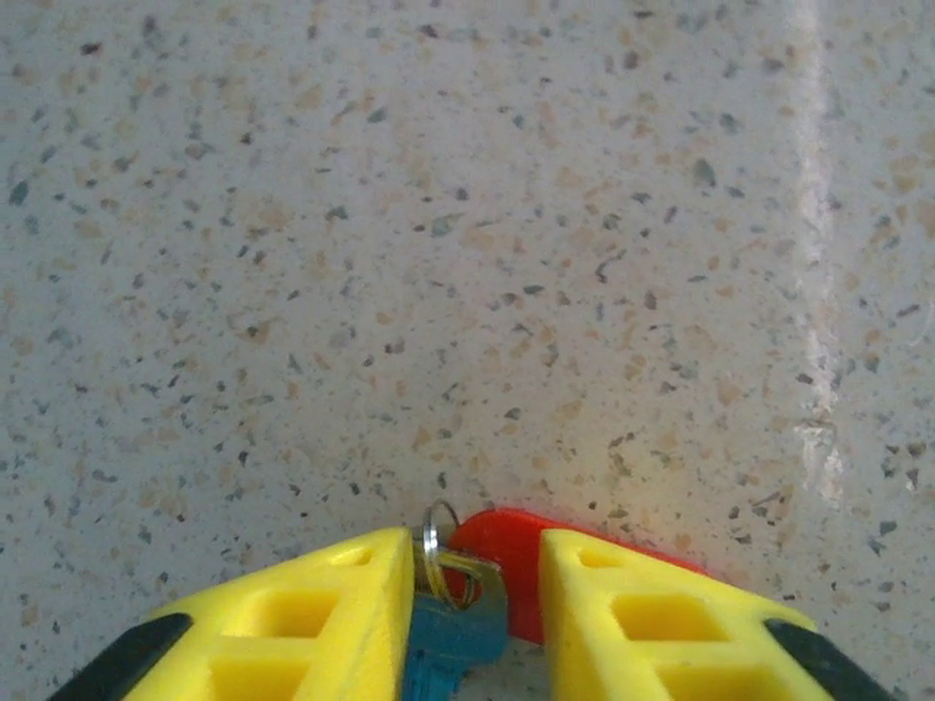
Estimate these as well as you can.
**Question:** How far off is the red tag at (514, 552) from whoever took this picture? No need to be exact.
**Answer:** 10 centimetres

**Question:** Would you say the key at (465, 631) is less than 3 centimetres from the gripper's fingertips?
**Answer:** yes

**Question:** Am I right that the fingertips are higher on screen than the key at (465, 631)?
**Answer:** yes

